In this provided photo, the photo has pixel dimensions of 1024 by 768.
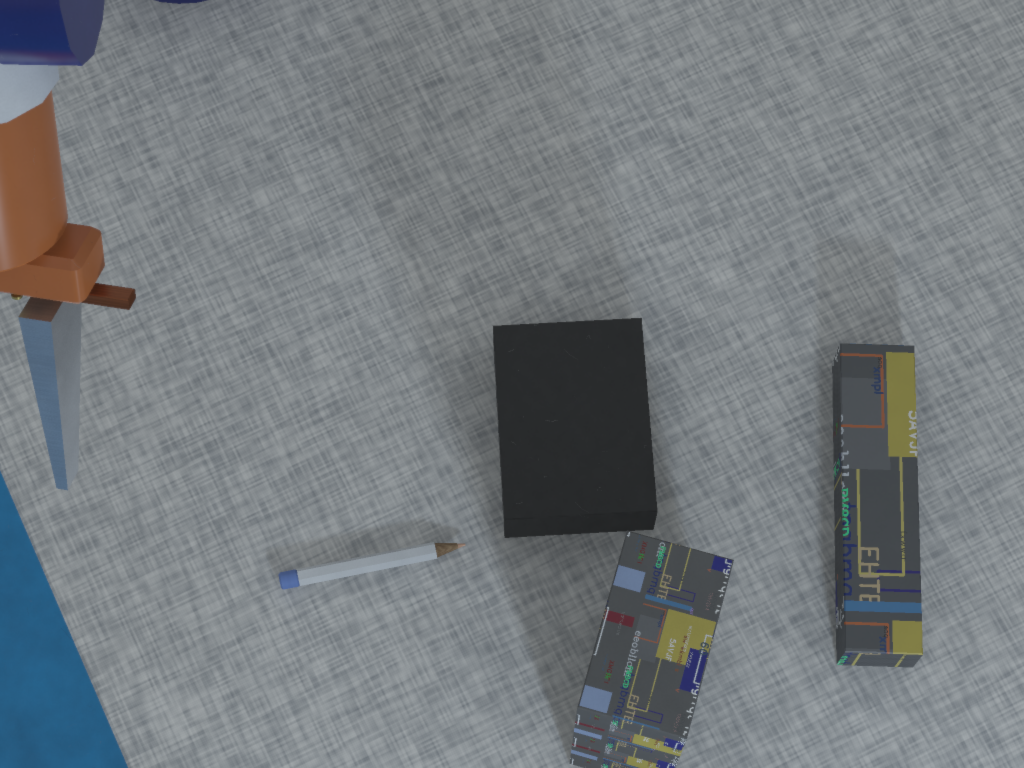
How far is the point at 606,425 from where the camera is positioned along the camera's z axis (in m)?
1.371

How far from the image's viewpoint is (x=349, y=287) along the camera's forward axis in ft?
4.745

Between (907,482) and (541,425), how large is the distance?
0.226 metres

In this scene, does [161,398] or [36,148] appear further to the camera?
[161,398]

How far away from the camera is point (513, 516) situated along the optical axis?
135.2 cm

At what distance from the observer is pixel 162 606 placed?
1377 millimetres

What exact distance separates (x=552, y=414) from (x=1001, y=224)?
0.331 metres

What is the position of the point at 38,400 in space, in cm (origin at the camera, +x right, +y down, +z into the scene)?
(-21.4, 0.7, 101.2)

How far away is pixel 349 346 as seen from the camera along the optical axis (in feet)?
4.701

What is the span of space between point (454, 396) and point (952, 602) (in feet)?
1.102

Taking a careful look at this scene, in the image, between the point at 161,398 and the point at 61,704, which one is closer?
the point at 161,398

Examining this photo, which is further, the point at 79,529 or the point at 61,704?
the point at 61,704

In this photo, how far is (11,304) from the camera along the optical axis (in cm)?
144.3

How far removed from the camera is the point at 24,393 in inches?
56.01

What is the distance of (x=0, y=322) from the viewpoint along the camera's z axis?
1.439 m

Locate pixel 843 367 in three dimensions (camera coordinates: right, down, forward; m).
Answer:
(0.206, -0.010, 1.388)

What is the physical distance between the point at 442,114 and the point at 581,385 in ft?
0.748
